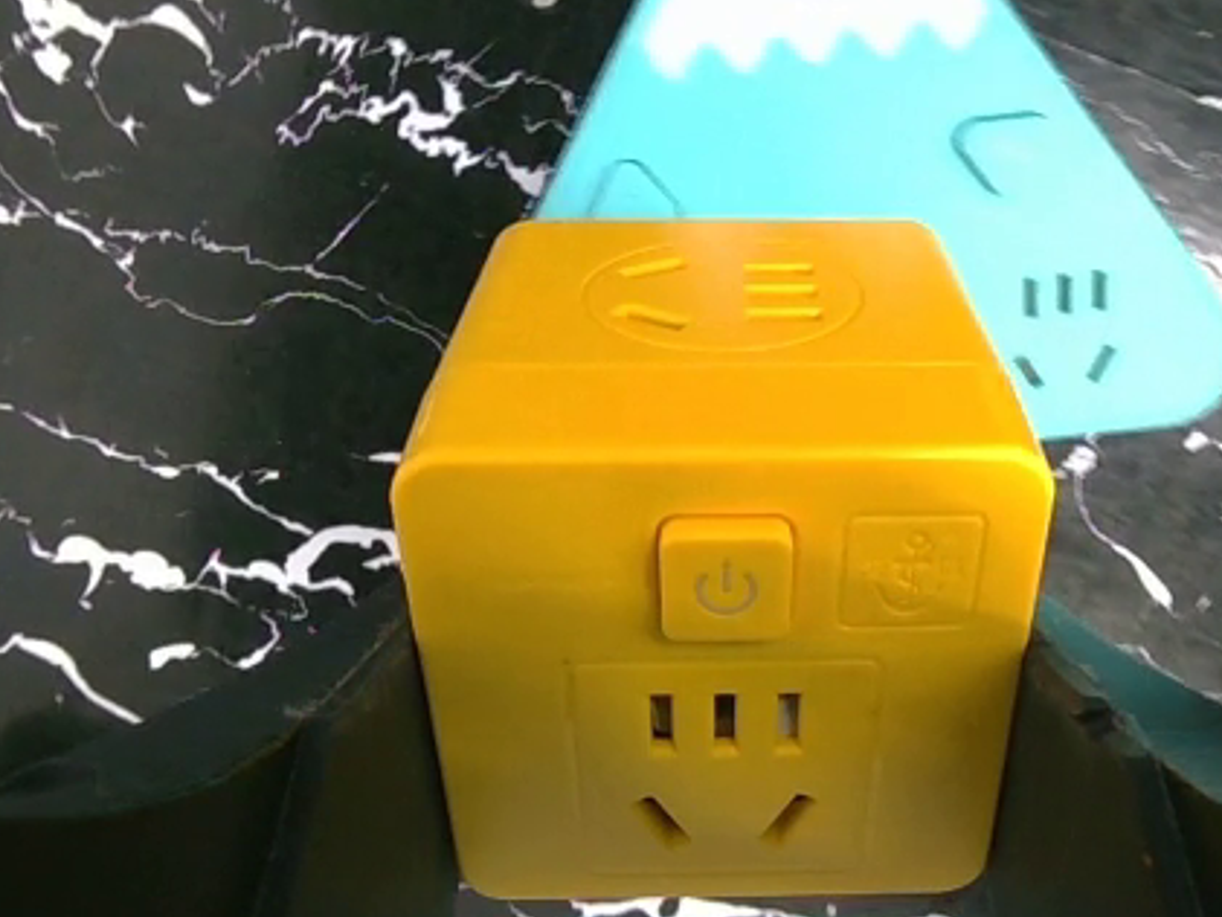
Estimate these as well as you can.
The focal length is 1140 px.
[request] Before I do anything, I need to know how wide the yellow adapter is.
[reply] 6 centimetres
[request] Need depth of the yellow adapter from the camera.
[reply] 10 centimetres
